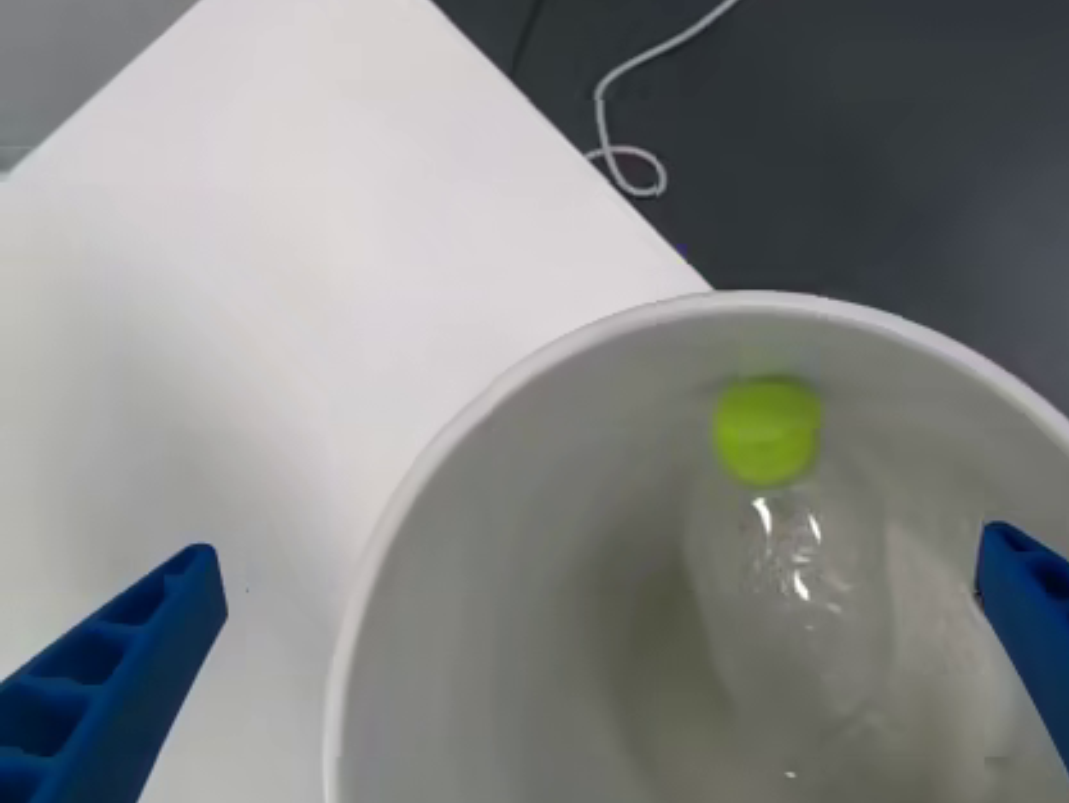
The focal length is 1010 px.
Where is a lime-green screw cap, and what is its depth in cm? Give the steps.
Location: (757, 432)
Endpoints: (713, 433), (819, 433)
Apparent size = 819 - 713 = 106 px
Actual size ≈ 3.0 cm
Depth = focal length * actual size / apparent size = 1010 * 3.0 / 106 = 28.6 cm
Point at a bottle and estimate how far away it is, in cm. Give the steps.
Location: (788, 568)
Endpoints: (700, 616), (889, 600)
Apparent size = sqrt((889 - 700)^2 + (616 - 600)^2) = 190 px
Actual size ≈ 8.0 cm
Depth = focal length * actual size / apparent size = 1010 * 8.0 / 190 = 42.5 cm
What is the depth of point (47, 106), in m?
1.559
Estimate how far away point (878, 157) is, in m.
1.259
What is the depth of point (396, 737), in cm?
26.9
